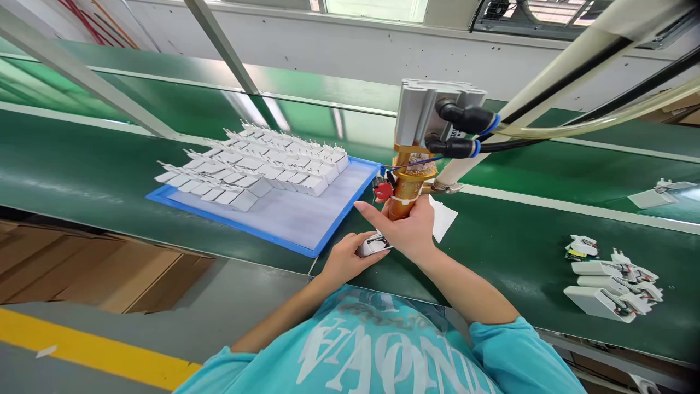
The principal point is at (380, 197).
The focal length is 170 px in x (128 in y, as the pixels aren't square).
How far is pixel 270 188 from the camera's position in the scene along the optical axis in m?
0.45

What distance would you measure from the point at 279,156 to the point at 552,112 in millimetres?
1345

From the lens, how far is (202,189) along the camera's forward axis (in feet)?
1.24

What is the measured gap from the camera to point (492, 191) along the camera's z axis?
0.47m

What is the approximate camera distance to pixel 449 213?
44.3 cm

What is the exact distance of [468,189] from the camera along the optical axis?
462 mm

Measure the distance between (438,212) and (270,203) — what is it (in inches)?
16.76

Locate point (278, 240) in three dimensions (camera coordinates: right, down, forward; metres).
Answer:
(-0.210, 0.117, 0.353)

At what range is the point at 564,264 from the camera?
385 mm

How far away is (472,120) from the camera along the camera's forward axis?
70mm

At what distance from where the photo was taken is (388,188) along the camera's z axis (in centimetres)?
16.1

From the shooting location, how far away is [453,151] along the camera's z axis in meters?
0.08

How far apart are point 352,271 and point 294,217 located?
23.3 cm

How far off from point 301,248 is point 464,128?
0.37 meters

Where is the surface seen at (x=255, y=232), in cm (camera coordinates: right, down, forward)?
(-26.4, 9.9, 36.3)

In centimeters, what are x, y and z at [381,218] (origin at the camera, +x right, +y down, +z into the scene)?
(0.1, 3.1, 19.1)
